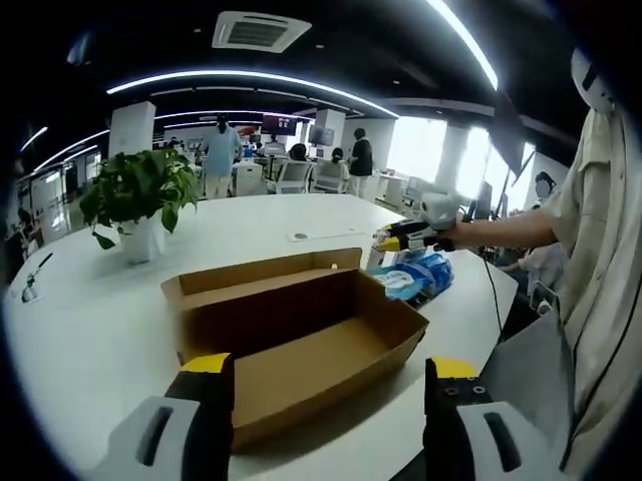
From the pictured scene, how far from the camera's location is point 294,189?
2.546m

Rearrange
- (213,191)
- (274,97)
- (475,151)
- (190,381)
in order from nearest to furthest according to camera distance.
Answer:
(190,381)
(213,191)
(475,151)
(274,97)

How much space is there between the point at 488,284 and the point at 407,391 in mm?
549

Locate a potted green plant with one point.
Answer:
[140,195]

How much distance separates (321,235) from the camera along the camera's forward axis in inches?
26.88

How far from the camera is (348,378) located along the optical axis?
0.553 ft

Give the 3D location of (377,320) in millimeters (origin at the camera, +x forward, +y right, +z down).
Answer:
(334, 77, 96)

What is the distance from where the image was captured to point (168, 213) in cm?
35.1

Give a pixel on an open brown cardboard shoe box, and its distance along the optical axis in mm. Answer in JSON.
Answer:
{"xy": [302, 336], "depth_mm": 319}

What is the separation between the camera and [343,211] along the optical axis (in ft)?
3.218

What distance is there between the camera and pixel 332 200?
114.6cm

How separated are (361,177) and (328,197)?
2548mm

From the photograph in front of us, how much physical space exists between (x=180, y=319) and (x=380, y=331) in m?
0.297

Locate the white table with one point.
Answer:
(90, 301)

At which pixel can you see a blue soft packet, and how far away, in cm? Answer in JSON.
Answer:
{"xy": [416, 278], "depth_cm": 45.4}

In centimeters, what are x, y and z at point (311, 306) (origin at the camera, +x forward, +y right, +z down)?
(32.3, -3.0, 6.9)

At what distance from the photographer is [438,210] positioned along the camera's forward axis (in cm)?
37.8

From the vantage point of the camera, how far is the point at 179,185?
0.406m

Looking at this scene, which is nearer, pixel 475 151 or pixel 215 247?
pixel 215 247

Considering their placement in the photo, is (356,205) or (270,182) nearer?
(356,205)

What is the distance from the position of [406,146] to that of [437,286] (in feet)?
17.037
